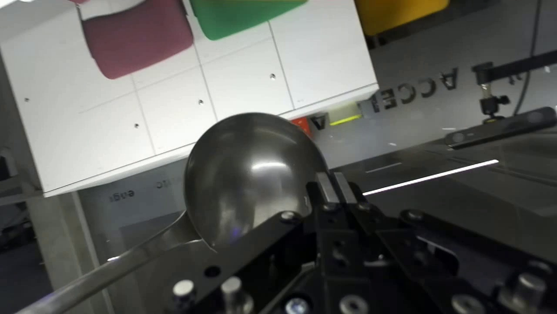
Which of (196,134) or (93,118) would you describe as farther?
(93,118)

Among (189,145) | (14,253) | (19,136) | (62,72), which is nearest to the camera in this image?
(189,145)

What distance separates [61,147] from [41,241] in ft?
3.747

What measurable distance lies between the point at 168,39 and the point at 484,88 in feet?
3.700

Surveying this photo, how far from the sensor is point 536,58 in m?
0.571

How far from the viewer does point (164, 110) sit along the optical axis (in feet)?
5.221

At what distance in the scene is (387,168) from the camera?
2.053 meters

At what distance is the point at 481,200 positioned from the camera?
255.7 cm

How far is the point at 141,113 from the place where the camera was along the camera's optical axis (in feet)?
5.326

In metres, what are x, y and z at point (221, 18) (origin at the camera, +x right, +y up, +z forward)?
(-0.213, 0.558, 1.210)

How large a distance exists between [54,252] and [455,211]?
3352 mm

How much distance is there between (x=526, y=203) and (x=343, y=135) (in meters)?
1.834

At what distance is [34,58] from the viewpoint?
5.702 ft

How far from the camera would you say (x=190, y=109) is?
155.8 cm

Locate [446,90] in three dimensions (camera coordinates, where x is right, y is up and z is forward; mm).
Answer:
(1048, 403, 1808)

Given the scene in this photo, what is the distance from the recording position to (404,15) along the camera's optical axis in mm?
1700

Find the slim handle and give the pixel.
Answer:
(108, 271)

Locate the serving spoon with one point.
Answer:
(256,174)

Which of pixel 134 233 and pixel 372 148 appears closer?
pixel 372 148
